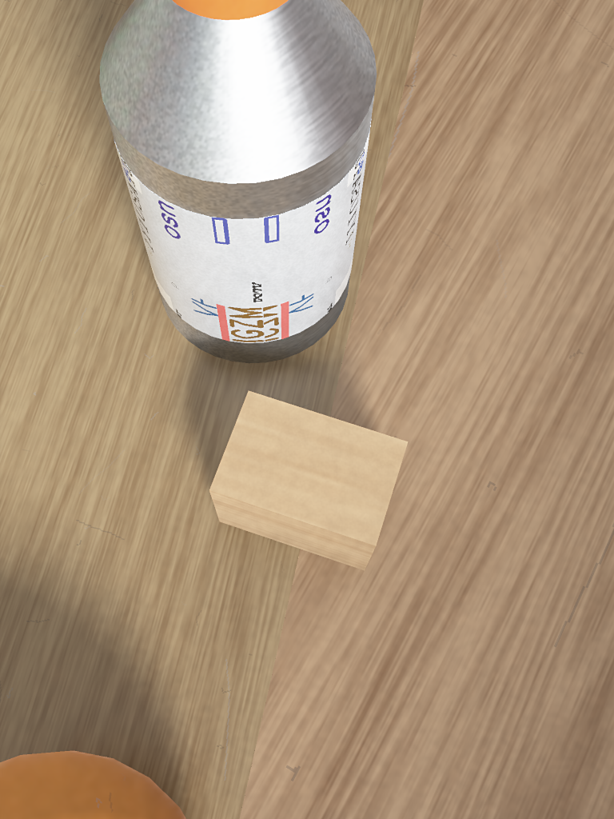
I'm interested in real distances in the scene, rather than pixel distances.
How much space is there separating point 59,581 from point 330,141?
145mm

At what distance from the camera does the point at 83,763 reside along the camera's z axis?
0.600 ft

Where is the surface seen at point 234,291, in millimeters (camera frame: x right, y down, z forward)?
(-19, -32, 224)

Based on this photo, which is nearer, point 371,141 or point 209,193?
point 209,193

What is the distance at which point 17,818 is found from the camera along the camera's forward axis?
0.537 feet

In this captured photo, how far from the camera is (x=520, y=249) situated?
285 millimetres

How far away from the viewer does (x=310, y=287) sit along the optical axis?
0.232 metres

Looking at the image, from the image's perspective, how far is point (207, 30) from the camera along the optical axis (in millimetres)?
163

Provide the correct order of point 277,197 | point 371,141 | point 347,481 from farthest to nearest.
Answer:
point 371,141, point 347,481, point 277,197

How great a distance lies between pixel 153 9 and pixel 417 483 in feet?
0.489

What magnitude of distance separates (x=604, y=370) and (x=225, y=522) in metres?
0.131

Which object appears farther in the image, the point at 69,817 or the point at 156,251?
the point at 156,251

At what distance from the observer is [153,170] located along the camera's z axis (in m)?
0.185

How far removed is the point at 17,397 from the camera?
0.261m

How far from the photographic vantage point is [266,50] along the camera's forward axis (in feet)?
0.545

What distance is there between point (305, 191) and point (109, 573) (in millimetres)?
124

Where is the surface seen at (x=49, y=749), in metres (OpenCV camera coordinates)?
(-0.069, 0.092, 0.224)
